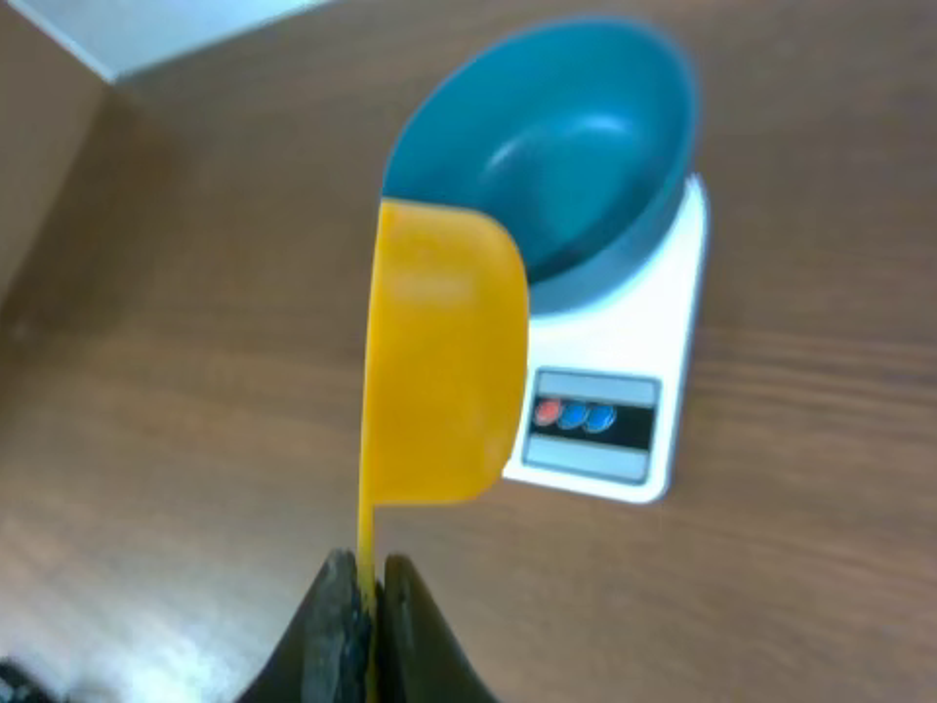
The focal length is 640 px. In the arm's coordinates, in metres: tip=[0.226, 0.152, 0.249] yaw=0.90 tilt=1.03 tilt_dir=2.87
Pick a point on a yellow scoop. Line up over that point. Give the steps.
Yellow scoop: at (449, 313)
Where the gripper would land: (688, 652)
Offset right in the picture ≈ 0.015 m (measured parallel to the ground, though from here the point appears left of the landing spot)
Offset up in the picture ≈ 0.040 m
Picture right, in the arm's axes = (cos(yaw), sin(yaw)) = (cos(0.90), sin(0.90)) = (0.622, 0.783)
Picture up, in the arm's axes = (-sin(yaw), cos(yaw)) = (-0.783, 0.622)
Move = offset right * picture right + offset up * picture up = 0.015 * (0.622, 0.783) + 0.040 * (-0.783, 0.622) = (-0.022, 0.037) m
New position = tip + move = (0.226, 0.152) + (-0.022, 0.037) = (0.204, 0.189) m
Distance to move = sqrt((-0.022)^2 + 0.037^2) = 0.043 m
Lined up before moving (within 0.02 m)? 0.043 >= 0.02, so no
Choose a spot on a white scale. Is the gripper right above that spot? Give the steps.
White scale: at (613, 309)
Where the gripper would land: (688, 652)
Offset right in the picture ≈ 0.000 m
Offset up in the picture ≈ 0.169 m
Picture right, in the arm's axes = (cos(yaw), sin(yaw)) = (cos(0.90), sin(0.90)) = (0.622, 0.783)
Picture up, in the arm's axes = (-sin(yaw), cos(yaw)) = (-0.783, 0.622)
Move = offset right * picture right + offset up * picture up = 0.000 * (0.622, 0.783) + 0.169 * (-0.783, 0.622) = (-0.132, 0.105) m
New position = tip + move = (0.226, 0.152) + (-0.132, 0.105) = (0.094, 0.257) m
Distance to move = sqrt((-0.132)^2 + 0.105^2) = 0.169 m
Lined up (within 0.02 m)? 0.169 >= 0.02, so no
